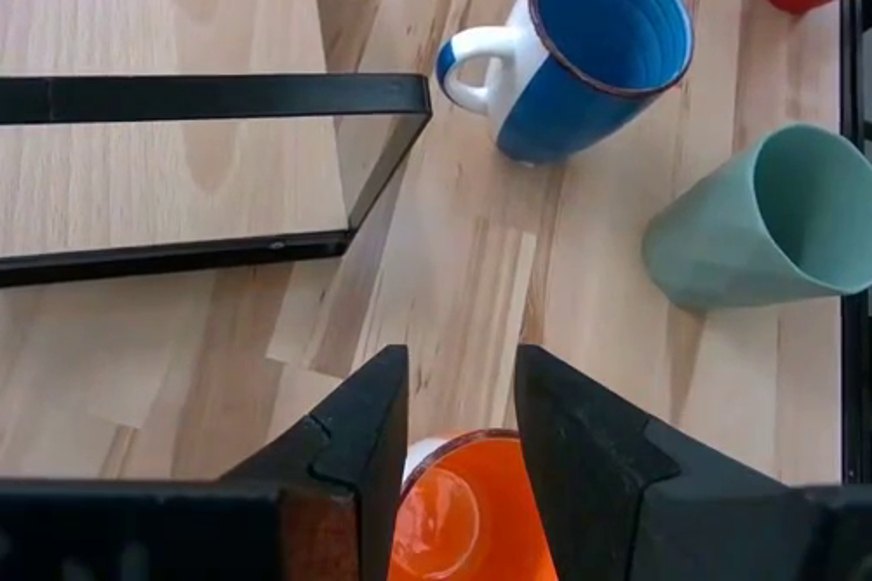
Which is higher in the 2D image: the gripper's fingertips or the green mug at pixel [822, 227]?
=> the green mug at pixel [822, 227]
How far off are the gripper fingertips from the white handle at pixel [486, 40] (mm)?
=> 211 mm
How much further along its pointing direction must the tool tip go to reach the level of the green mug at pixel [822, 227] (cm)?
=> 21.0 cm
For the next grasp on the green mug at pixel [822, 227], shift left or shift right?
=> right
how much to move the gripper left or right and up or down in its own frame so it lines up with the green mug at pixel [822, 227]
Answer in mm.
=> right 218 mm, then down 28 mm
